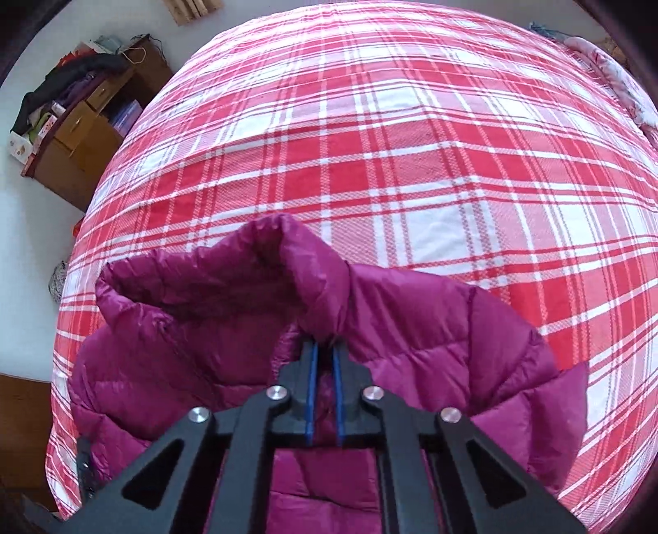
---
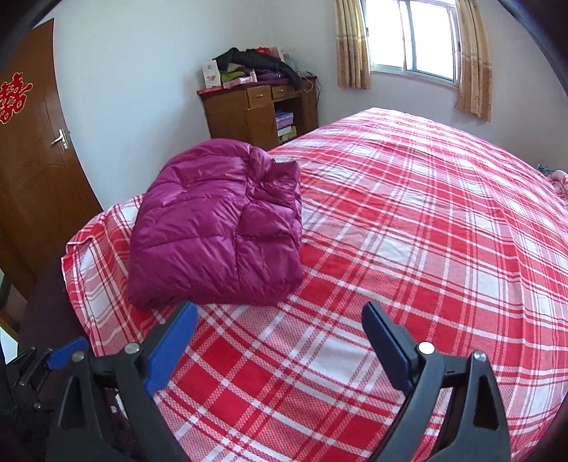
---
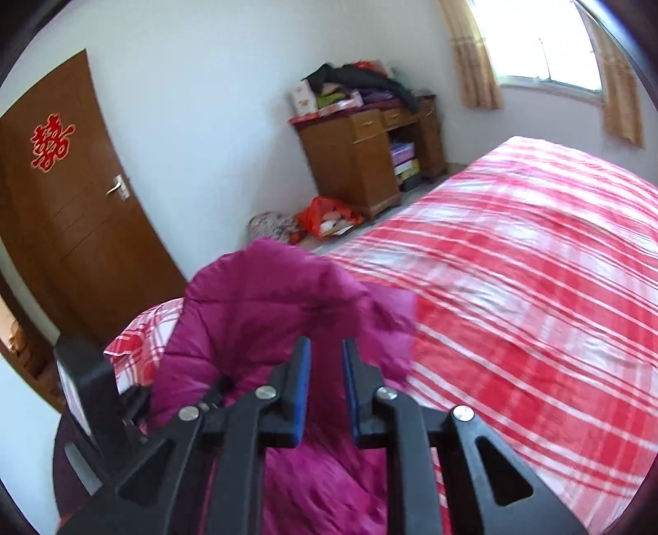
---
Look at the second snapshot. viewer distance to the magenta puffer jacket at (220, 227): 0.226 m.
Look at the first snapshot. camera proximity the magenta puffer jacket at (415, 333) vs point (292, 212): The magenta puffer jacket at (415, 333).
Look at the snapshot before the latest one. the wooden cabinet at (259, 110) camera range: 1.622 m.
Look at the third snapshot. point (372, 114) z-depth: 1.401 m.
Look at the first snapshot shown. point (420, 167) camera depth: 0.192 m.
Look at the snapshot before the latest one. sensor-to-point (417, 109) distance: 1.591 m.
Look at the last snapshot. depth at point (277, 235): 1.786 m.
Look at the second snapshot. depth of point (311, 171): 0.470 m.
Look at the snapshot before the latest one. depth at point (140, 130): 1.408 m.
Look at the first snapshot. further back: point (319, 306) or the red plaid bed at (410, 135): The red plaid bed at (410, 135).
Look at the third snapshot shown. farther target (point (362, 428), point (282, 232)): Point (282, 232).
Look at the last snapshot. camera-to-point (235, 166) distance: 1.623 m.
